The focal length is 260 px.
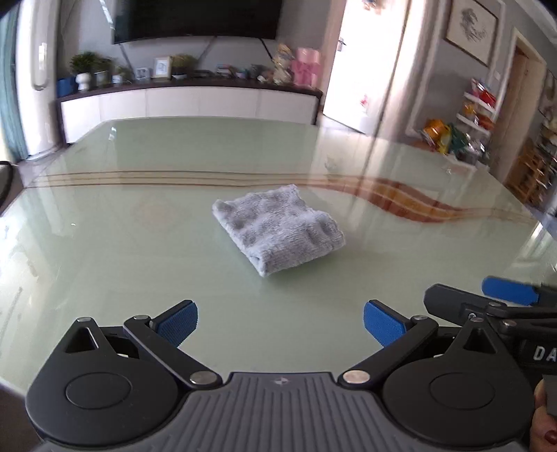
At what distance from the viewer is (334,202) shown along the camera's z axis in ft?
1.07

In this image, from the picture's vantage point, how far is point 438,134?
192.6 cm

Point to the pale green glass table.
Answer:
(104, 243)

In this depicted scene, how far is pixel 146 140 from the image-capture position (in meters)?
0.41

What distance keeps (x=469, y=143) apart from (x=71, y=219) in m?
2.92

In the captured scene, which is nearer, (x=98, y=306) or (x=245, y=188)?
(x=98, y=306)

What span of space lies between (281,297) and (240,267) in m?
0.04

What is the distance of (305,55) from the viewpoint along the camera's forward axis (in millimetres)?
1502

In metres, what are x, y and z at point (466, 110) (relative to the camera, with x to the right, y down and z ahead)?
(1.868, -1.318, 1.846)

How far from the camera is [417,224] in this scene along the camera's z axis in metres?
0.32

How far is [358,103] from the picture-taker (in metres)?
2.41

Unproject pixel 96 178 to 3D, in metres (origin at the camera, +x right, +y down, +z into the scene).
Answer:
(-0.261, -0.092, 0.298)

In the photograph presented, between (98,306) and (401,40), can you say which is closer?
(98,306)

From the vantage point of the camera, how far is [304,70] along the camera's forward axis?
156.4 cm

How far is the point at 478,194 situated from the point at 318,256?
1.758ft

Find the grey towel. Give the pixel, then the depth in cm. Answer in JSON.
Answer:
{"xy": [278, 229], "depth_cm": 23.8}

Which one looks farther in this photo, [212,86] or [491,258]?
[212,86]

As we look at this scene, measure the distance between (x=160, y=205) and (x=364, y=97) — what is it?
107.17 inches

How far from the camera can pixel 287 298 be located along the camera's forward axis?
0.20 meters
